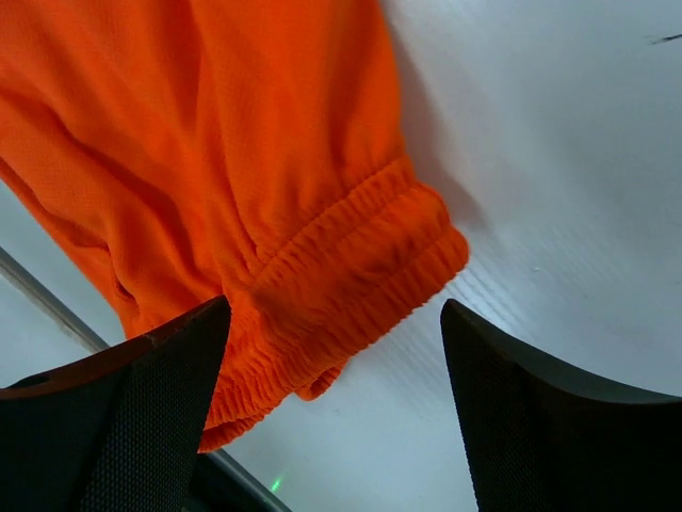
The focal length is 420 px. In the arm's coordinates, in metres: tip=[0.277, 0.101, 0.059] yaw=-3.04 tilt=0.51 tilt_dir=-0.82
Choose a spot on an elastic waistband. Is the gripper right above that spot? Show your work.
Elastic waistband: pixel (353, 273)
Going straight down, the gripper lands at: (334, 306)
Offset right in the image ≈ 0.006 m
Offset up in the image ≈ 0.014 m
Image right, in the arm's axes = (cos(yaw), sin(yaw)) = (cos(-3.04), sin(-3.04)) = (-0.995, -0.101)
Image up, in the arm's axes = (-sin(yaw), cos(yaw)) = (0.101, -0.995)
Move = offset right × image right + offset up × image up = 0.006 × (-0.995, -0.101) + 0.014 × (0.101, -0.995) = (-0.005, -0.015) m
Target = tip + move = (0.277, 0.101) + (-0.005, -0.015) = (0.272, 0.086) m
Length of the move = √((-0.005)² + (-0.015)²) = 0.016 m
Lined up (within 0.02 m)? 0.016 < 0.02, so yes
